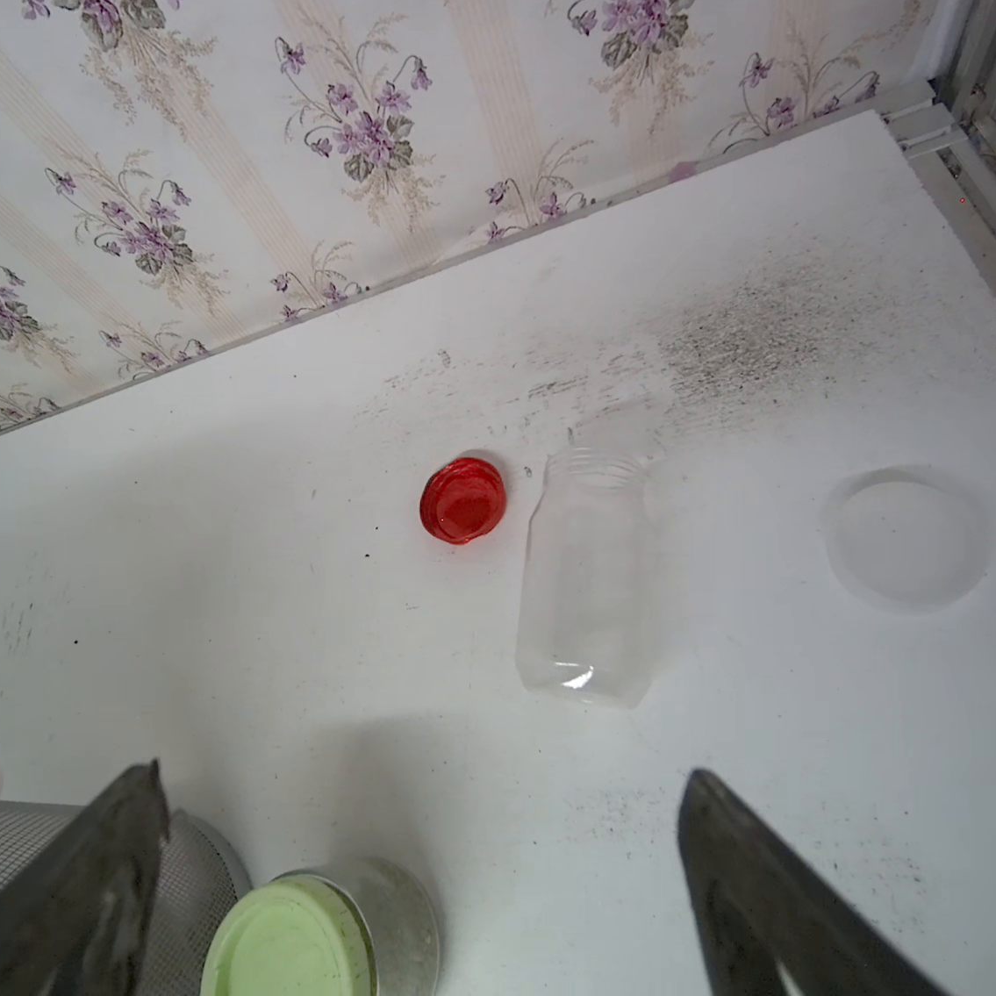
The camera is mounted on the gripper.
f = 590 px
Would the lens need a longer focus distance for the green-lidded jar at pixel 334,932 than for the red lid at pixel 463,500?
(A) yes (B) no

(B)

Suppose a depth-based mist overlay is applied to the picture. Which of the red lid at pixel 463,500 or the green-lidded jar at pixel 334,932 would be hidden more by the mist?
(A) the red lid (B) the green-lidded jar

(A)

